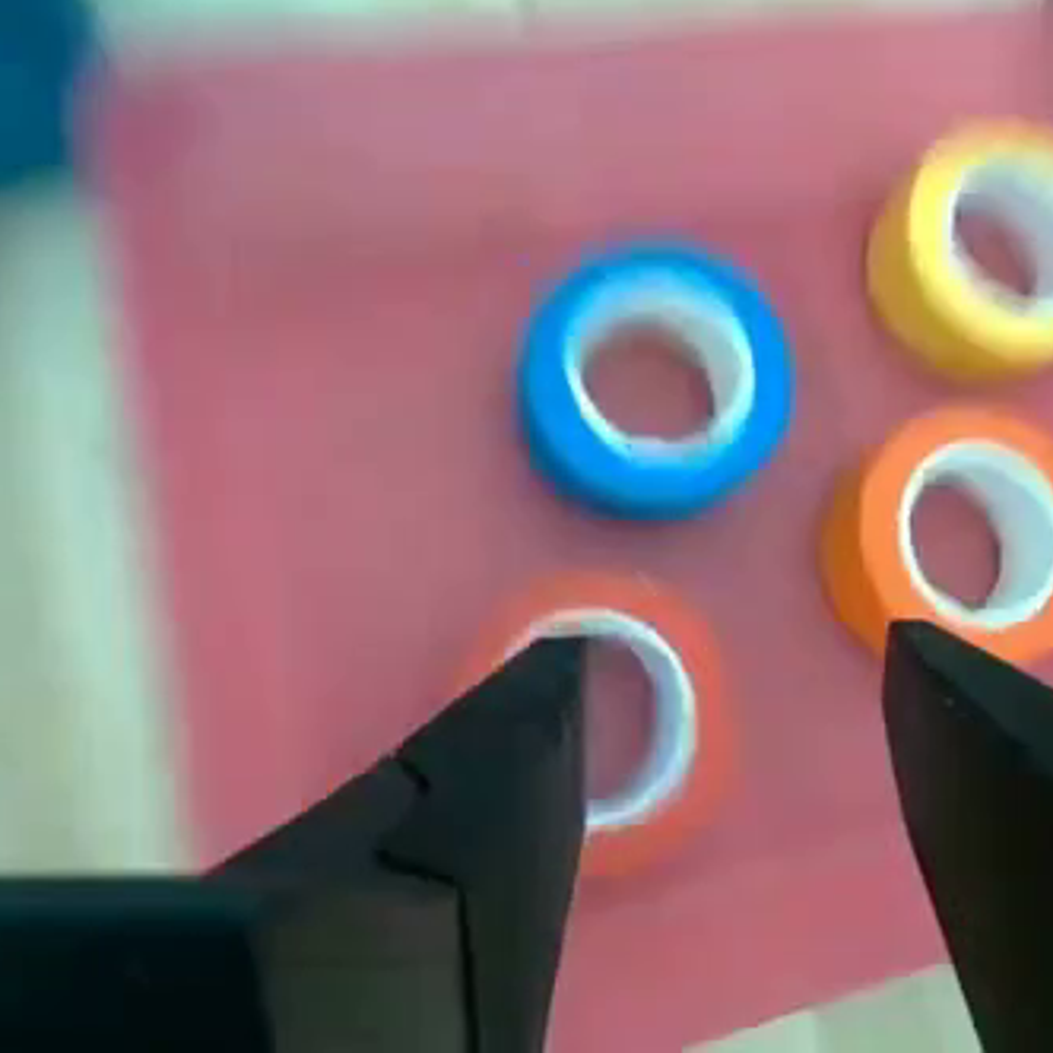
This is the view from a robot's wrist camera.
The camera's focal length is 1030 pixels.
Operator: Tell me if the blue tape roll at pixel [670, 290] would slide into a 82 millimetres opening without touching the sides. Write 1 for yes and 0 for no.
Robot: 1
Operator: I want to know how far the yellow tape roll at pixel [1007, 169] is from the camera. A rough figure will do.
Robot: 255 millimetres.
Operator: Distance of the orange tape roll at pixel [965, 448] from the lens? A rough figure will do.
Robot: 238 millimetres.
